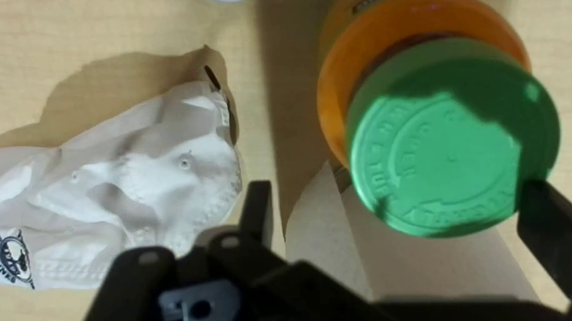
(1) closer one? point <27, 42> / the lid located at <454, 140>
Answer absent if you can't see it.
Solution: The lid located at <454, 140>
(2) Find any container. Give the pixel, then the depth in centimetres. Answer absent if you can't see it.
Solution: <422, 21>, 17.6 centimeters
